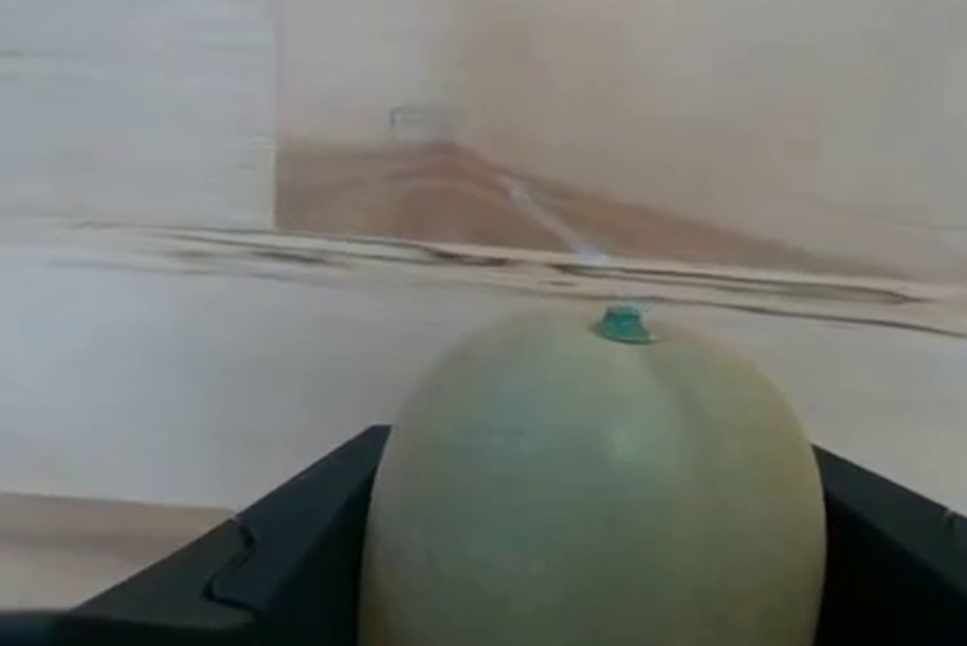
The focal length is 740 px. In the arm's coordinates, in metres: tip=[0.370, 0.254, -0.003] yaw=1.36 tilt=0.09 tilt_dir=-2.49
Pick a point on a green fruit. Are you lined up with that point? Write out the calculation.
Green fruit: at (596, 517)
Going straight down, the gripper lands at: (579, 449)
Gap right in the image ~ 0.001 m
Gap up in the image ~ 0.011 m, ignoring height (the point only appears below the landing spot because of the viewpoint)
Image right, in the arm's axes = (cos(yaw), sin(yaw)) = (cos(1.36), sin(1.36)) = (0.209, 0.978)
Image up, in the arm's axes = (-sin(yaw), cos(yaw)) = (-0.978, 0.209)
Move = gap right * image right + gap up * image up = 0.001 * (0.209, 0.978) + 0.011 * (-0.978, 0.209) = (-0.011, 0.003) m
Target = tip + move = (0.370, 0.254) + (-0.011, 0.003) = (0.359, 0.257) m
Distance to move = sqrt((-0.011)**2 + 0.003**2) = 0.011 m
Lined up (within 0.02 m)? 0.011 < 0.02, so yes
